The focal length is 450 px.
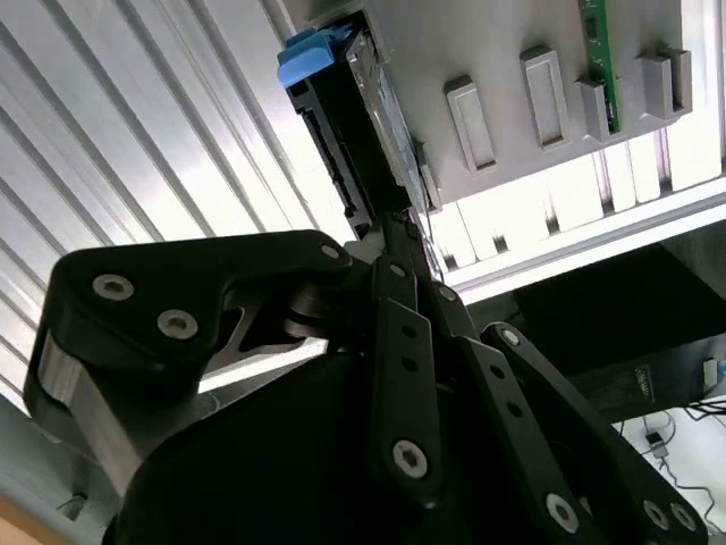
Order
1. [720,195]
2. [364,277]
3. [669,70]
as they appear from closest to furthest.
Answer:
1. [364,277]
2. [669,70]
3. [720,195]

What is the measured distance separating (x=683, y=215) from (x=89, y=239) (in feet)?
1.476

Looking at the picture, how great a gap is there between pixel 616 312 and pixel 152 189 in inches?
43.74

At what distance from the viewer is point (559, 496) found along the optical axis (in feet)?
0.224

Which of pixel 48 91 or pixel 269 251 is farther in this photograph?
pixel 48 91

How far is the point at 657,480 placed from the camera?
0.086 m

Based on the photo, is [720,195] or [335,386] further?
[720,195]

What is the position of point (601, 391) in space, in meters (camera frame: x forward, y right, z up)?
(1.039, 0.560, -0.283)

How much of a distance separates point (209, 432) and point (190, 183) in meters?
0.291

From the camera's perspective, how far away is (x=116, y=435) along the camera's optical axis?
0.220 feet

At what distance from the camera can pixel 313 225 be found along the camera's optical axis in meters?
0.338

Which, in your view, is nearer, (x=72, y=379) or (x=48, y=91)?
(x=72, y=379)

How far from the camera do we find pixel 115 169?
0.319 metres

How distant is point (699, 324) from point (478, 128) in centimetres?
97.2

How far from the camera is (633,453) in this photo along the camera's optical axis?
0.295 ft

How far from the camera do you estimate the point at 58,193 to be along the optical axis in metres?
0.329

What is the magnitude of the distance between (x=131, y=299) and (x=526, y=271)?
325mm

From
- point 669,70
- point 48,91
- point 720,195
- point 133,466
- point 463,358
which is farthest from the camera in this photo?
point 720,195

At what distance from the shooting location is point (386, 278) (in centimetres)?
11.3

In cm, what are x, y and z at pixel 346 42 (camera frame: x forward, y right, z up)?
(15.1, -0.5, 7.7)

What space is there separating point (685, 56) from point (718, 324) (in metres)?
0.938

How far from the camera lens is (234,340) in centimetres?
9.8

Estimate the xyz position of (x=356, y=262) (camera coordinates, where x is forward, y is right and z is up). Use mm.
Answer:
(122, -1, 2)
